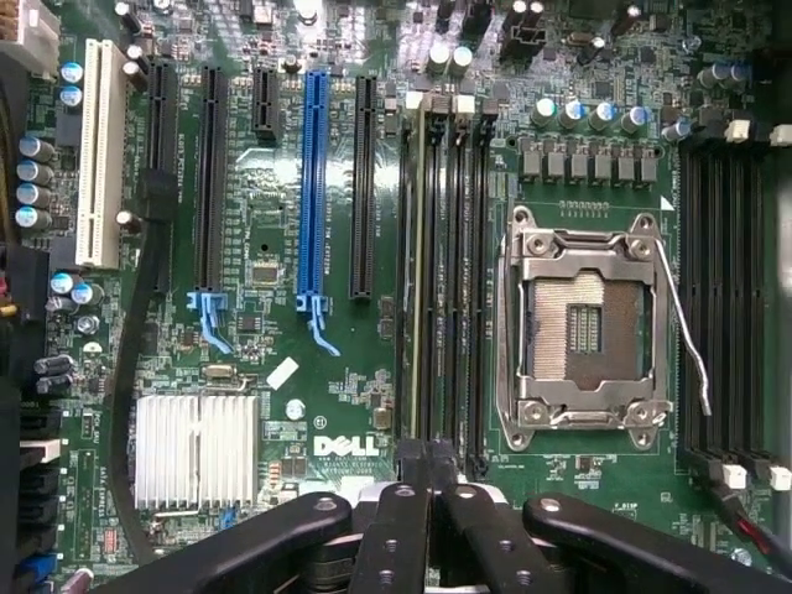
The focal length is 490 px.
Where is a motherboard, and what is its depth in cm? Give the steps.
Pixel: (342, 228)
Edges: (48, 295), (774, 295)
Span in the image = 774 - 48 = 726 px
True span ≈ 30.9 cm
Distance from the camera = focal length · true span / span in the image = 490 · 30.9 / 726 = 20.9 cm
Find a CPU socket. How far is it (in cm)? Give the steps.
Pixel: (582, 321)
Edges: (582, 232), (584, 429)
Span in the image = √((584 - 582)² + (429 - 232)²) = 197 px
True span ≈ 8.3 cm
Distance from the camera = focal length · true span / span in the image = 490 · 8.3 / 197 = 20.6 cm
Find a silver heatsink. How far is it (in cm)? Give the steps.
Pixel: (196, 442)
Edges: (136, 452), (256, 452)
Span in the image = 256 - 136 = 120 px
True span ≈ 4.5 cm
Distance from the camera = focal length · true span / span in the image = 490 · 4.5 / 120 = 18.4 cm
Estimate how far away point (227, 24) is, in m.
0.201
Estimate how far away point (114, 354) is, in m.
0.194
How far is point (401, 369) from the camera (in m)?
0.201
